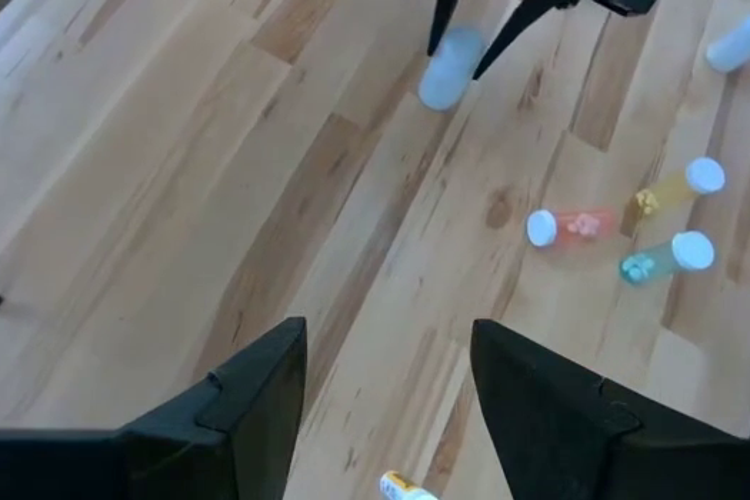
With a dark bar growing down from the image's top, would the white bottle located at column 446, row 79 stay uncovered longer than the white cap located at column 693, row 250? -> no
Sweeping across the picture rightward, which of the white cap located at column 693, row 250 or the white bottle located at column 446, row 79 gets touched last? -> the white cap
